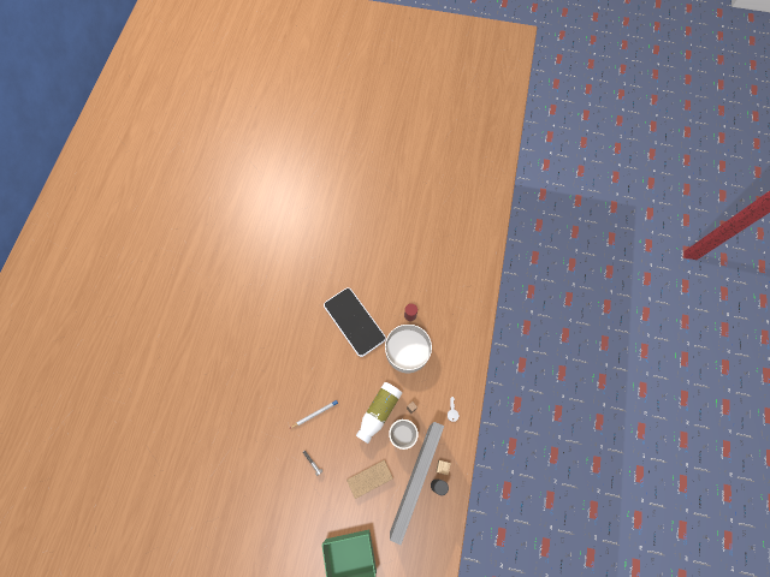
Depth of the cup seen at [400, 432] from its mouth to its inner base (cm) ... 4.6 cm
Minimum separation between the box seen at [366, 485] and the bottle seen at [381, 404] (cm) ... 4.3 cm
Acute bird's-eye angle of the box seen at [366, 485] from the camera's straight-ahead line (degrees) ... 64 deg
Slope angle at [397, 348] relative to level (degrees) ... 0 deg
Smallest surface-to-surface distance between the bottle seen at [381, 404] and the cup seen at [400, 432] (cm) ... 1.7 cm
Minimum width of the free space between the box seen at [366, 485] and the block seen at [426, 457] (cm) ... 3.1 cm
